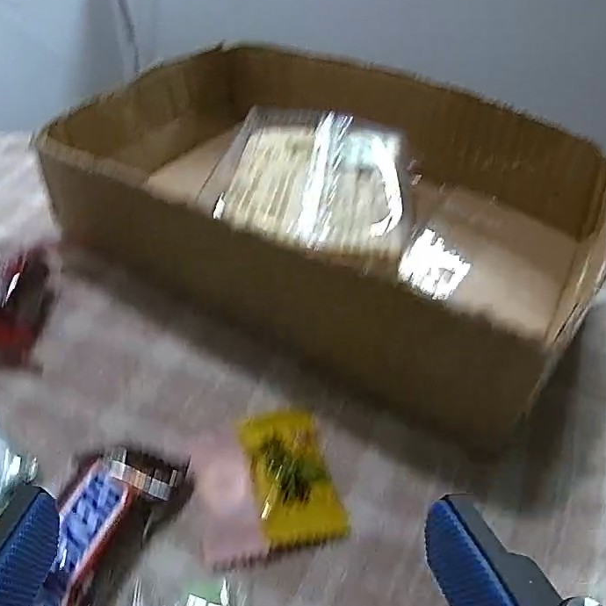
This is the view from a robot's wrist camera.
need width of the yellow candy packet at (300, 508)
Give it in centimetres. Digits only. 2.6
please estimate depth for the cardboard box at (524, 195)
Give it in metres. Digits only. 0.260
